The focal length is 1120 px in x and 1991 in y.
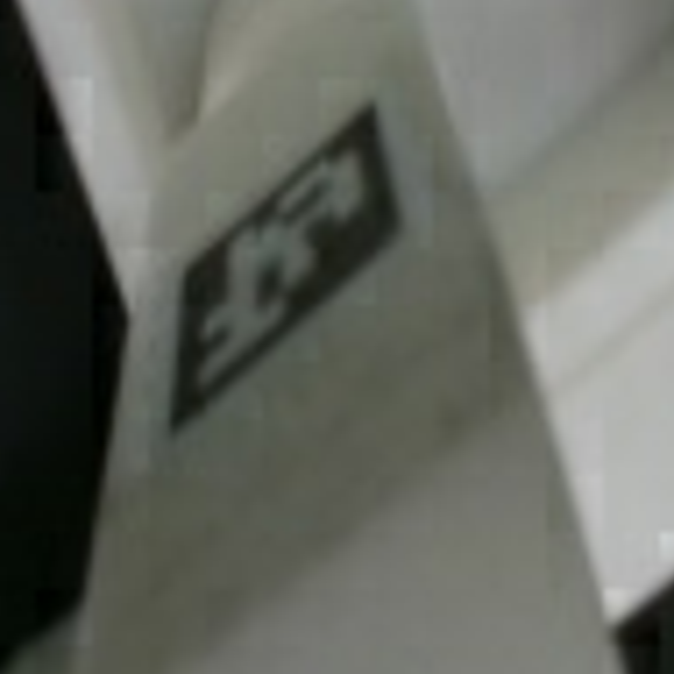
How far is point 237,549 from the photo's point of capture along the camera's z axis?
0.241 ft

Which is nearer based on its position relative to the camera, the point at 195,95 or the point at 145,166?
the point at 145,166

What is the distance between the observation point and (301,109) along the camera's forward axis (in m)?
0.113

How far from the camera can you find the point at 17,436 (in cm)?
16.8

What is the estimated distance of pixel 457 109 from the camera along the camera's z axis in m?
0.163

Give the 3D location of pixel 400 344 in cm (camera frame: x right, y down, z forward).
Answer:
(0.4, 0.0, 7.8)

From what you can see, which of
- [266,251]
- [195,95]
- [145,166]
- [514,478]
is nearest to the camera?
[514,478]

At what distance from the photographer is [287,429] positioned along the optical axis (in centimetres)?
7.9

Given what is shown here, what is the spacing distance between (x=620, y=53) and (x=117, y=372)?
7.9cm

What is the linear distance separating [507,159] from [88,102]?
0.212ft

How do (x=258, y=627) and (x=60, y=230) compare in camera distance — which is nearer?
(x=258, y=627)

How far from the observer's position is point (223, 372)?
3.51 inches

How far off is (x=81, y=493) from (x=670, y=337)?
0.087m

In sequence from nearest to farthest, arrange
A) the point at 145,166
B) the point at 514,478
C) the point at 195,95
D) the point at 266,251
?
the point at 514,478, the point at 266,251, the point at 145,166, the point at 195,95

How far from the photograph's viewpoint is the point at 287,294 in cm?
9.1

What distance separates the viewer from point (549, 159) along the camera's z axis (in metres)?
0.163

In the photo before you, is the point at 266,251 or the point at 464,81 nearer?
the point at 266,251

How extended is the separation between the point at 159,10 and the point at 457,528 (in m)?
0.097

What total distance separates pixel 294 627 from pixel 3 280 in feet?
0.345

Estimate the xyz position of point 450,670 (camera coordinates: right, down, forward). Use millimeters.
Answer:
(7, 12, 71)

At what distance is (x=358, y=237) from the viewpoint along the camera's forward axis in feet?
0.296

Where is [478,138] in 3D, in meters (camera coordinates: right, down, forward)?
(0.021, -0.016, 0.164)
